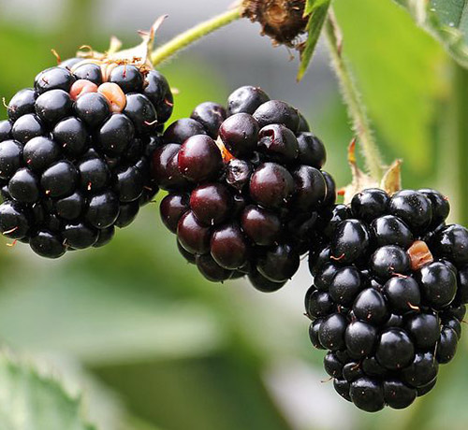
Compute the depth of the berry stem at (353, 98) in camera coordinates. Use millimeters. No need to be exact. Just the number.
163

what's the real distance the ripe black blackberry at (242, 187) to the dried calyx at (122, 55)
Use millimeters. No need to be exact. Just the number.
26

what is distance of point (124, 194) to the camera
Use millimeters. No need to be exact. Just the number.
149

